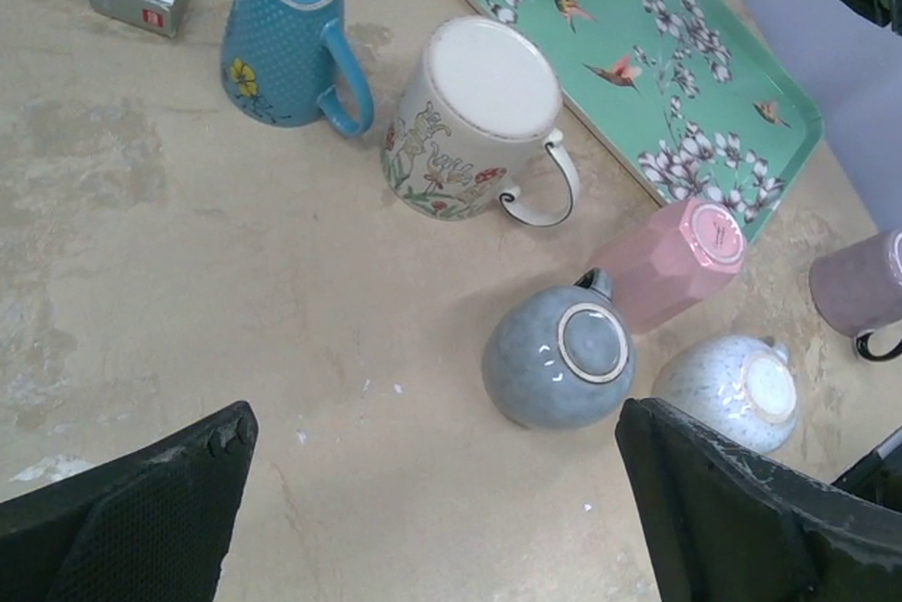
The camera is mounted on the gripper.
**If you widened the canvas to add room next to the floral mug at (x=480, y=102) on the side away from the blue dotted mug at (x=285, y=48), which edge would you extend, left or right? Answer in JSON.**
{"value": "right"}

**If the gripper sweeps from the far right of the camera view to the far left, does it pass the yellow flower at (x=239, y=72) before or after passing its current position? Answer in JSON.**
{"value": "after"}

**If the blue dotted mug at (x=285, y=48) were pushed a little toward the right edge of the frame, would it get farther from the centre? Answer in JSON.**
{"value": "no"}

